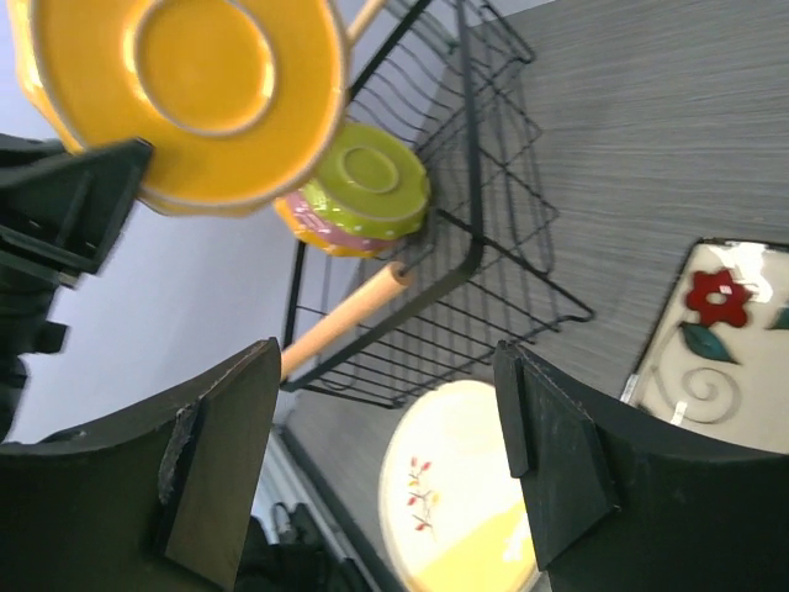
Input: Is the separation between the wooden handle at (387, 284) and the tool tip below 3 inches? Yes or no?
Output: no
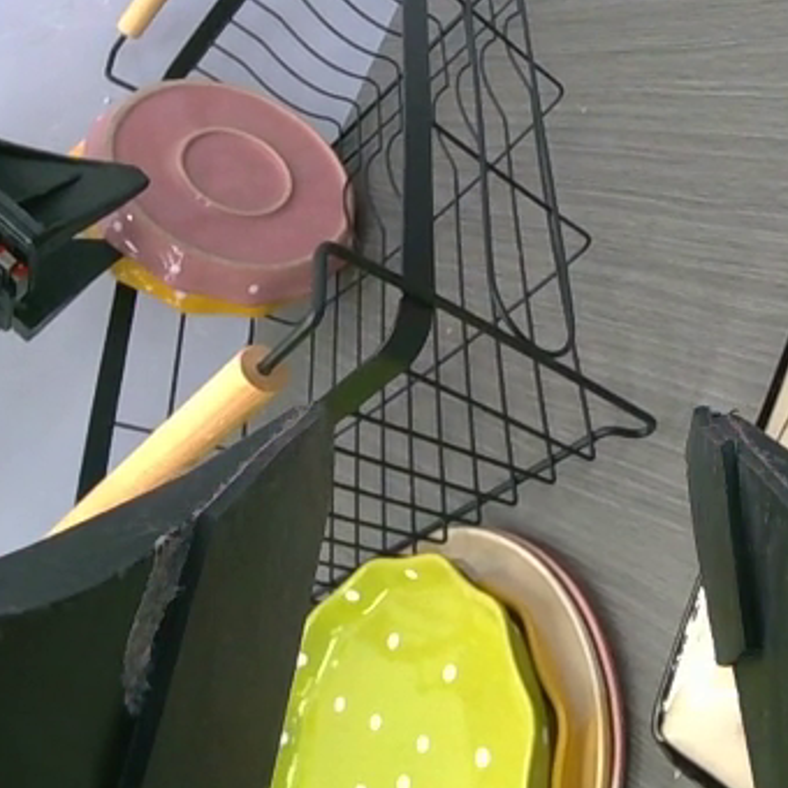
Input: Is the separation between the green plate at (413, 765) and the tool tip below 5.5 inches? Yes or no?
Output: no
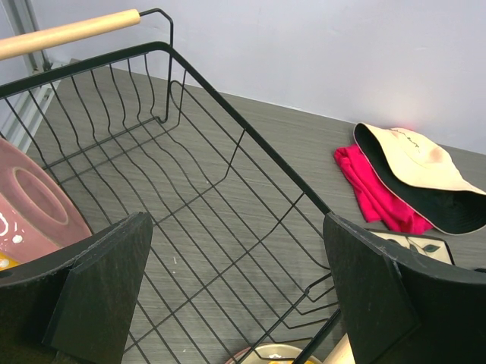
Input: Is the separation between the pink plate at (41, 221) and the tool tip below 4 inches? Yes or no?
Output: no
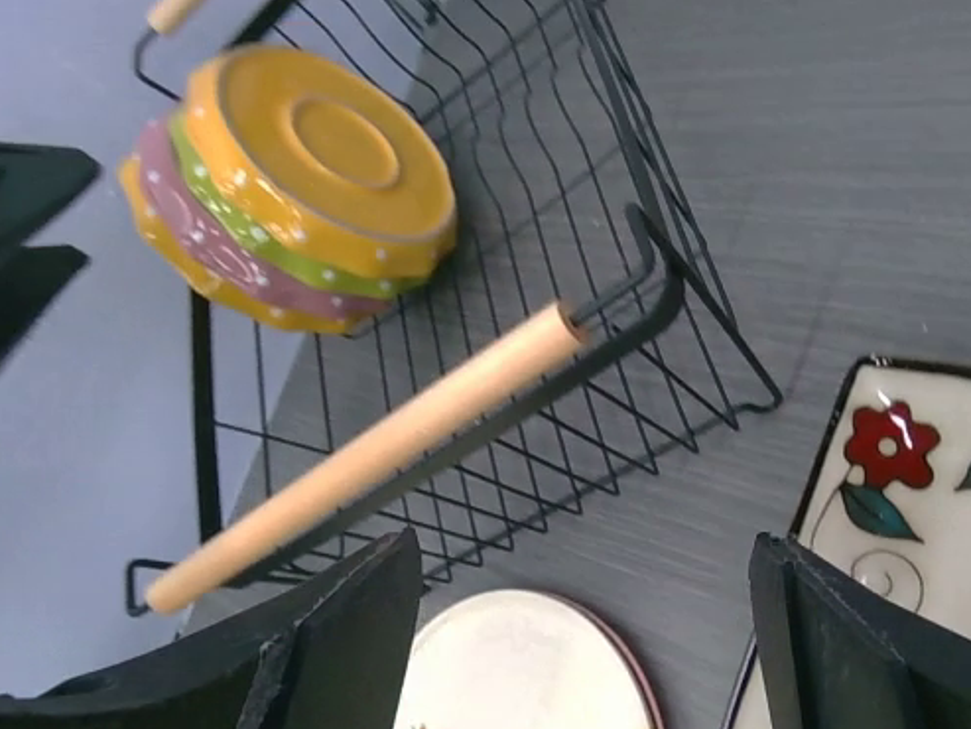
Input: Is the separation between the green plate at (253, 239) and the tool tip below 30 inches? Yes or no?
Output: yes
